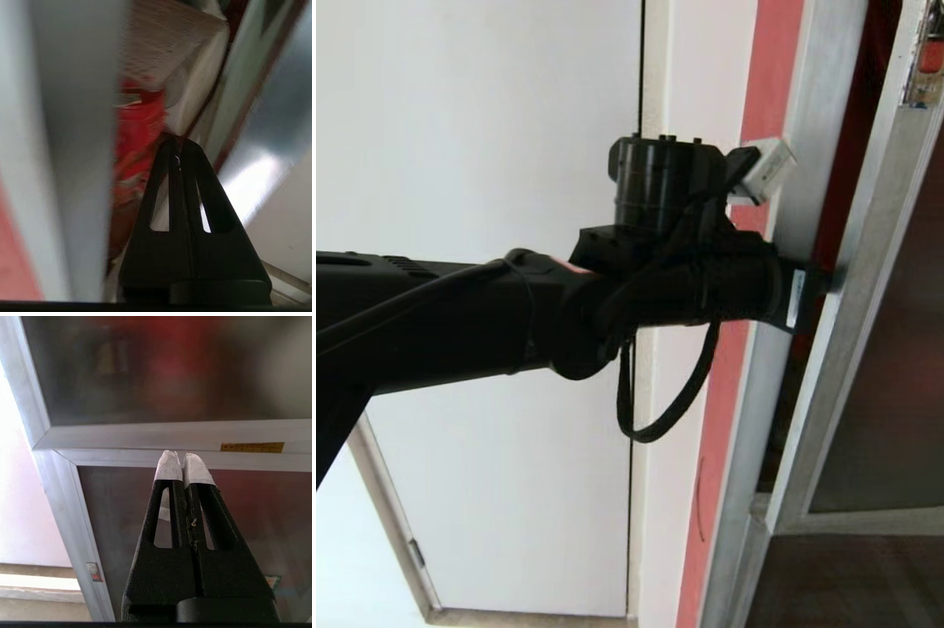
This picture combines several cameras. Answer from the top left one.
Guess how far the point at (309,177) is from the lens. Reply in plain English.
It's roughly 87.4 cm from the lens.

Where along the depth axis is the point at (304,234), counting from the camera? Reply in plain English.
Somewhere near 104.4 cm.

What's the depth of the point at (308,225) in this frame? Reply in plain English.
100.8 cm or so.

Please report the distance between the lens and the point at (292,240). Reply in plain English.
About 109.1 cm.

Find the distance between the point at (304,234) and the point at (295,253). Reply in plain English.
~13.7 cm

The point at (292,240) and the point at (308,225): distance? Reply in plain English.
Just about 11.7 cm.

